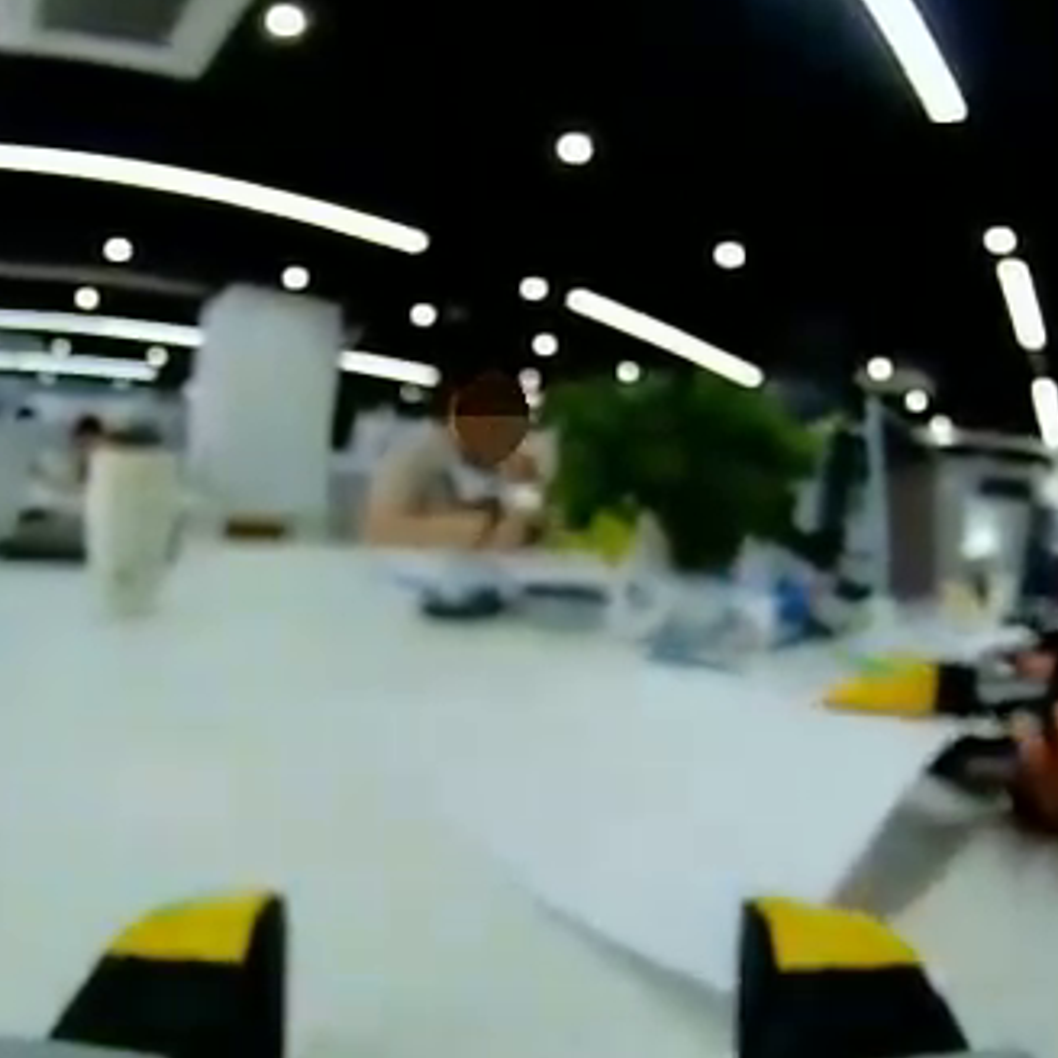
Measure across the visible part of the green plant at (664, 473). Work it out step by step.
True span ≈ 27.1 cm
Endpoints: (557, 482), (815, 462)
Span in pixels = √((815 - 557)² + (482 - 462)²) = 259 px
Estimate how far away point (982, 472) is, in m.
5.00
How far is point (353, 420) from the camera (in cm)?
527.4
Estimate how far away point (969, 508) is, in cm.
501.3
